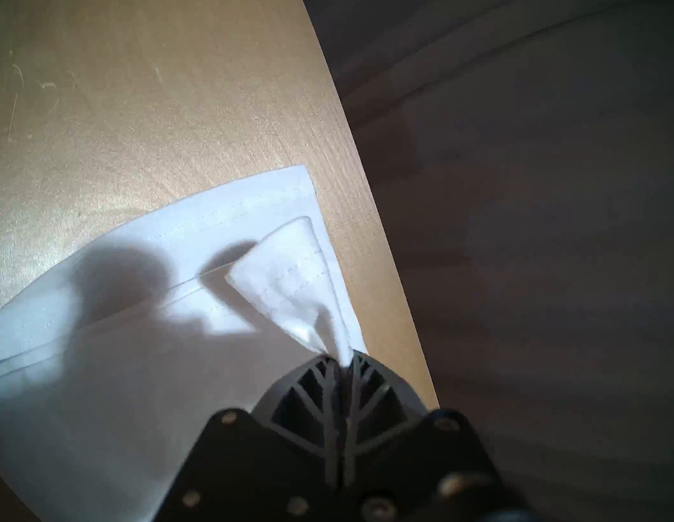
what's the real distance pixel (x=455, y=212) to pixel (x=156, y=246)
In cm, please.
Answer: 73.8
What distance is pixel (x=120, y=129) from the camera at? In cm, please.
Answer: 14.8
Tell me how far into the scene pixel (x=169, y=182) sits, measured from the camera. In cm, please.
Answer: 16.4
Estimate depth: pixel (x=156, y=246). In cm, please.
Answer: 15.3
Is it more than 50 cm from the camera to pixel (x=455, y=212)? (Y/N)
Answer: Y.
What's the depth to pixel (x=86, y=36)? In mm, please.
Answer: 134
